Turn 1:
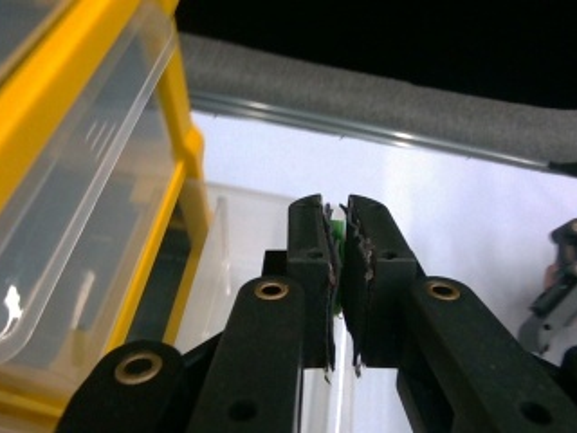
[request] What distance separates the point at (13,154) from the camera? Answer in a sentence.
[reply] The estimated depth of the point at (13,154) from the camera is 3.3 in.
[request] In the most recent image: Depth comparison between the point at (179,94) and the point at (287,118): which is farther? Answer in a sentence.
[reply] Between the point at (179,94) and the point at (287,118), the object deeper in the scene is the point at (287,118).
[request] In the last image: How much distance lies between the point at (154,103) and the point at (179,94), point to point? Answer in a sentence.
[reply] The 3D distance between the point at (154,103) and the point at (179,94) comes to 0.6 in.
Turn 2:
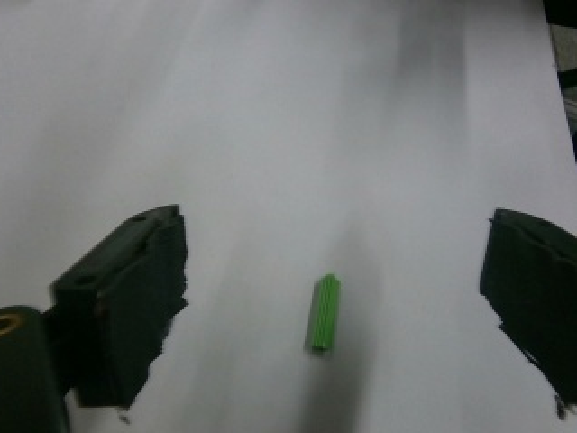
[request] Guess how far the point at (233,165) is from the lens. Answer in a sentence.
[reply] The distance between the lens and the point at (233,165) is 6.1 in.
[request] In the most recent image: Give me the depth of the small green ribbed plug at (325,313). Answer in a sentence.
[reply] Measured from the camera, the small green ribbed plug at (325,313) is 5.2 in away.
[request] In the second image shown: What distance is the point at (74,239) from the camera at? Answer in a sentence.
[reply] Relative to the camera, the point at (74,239) sits at a depth of 5.1 in.
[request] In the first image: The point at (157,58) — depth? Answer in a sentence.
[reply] From the lens, the point at (157,58) is about 5.2 in away.
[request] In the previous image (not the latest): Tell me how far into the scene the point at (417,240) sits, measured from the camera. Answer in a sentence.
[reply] Seen from the camera, the point at (417,240) lies at a depth of 13.0 in.
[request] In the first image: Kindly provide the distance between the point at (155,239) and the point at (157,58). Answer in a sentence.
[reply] distance from the point at (155,239) to the point at (157,58) is roughly 3.3 in
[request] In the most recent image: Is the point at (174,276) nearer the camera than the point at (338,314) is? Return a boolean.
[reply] True
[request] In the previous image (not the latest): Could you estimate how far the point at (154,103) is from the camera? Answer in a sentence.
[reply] From where the picture was taken, the point at (154,103) is about 6.4 in away.
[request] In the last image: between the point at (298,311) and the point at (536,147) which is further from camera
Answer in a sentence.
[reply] Comparing the point at (298,311) with the point at (536,147), the object at greater depth is the point at (536,147).
